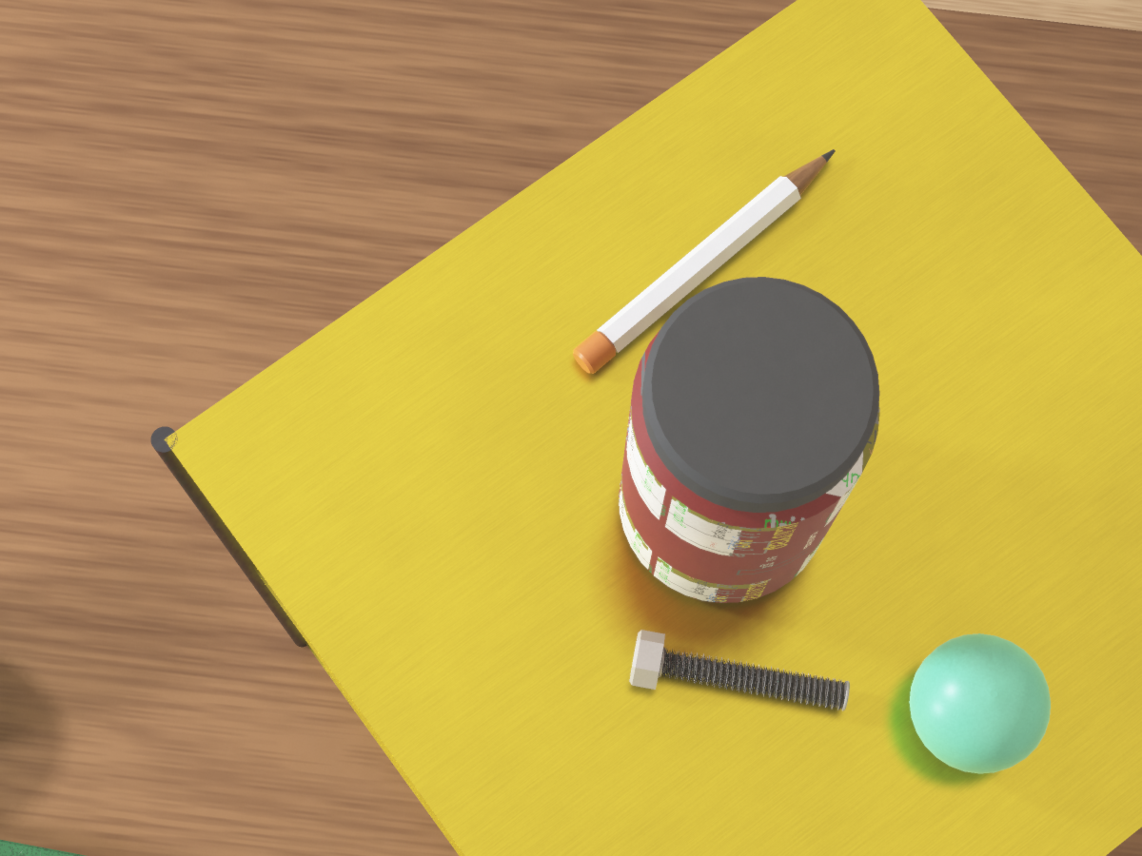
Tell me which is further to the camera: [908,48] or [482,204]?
[482,204]

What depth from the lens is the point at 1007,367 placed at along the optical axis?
705mm

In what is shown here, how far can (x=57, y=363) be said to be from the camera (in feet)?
3.664

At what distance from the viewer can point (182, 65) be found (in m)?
1.162

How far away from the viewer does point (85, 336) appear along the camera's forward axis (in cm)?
112.1

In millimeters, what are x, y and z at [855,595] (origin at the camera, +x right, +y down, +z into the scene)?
(92, 54, 684)

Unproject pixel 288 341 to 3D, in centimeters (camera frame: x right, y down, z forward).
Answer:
(-14.9, -4.6, 112.1)

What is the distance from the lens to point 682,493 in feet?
1.871

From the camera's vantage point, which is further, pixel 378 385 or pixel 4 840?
pixel 4 840

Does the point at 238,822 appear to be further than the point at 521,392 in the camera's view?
Yes

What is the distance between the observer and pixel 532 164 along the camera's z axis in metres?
1.148

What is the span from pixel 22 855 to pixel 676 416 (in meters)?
0.590

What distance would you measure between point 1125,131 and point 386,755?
52.1 centimetres

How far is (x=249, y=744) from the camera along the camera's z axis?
1065mm

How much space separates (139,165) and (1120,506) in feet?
2.088

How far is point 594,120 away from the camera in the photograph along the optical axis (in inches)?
45.49

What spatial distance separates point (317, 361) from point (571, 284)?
0.089 meters
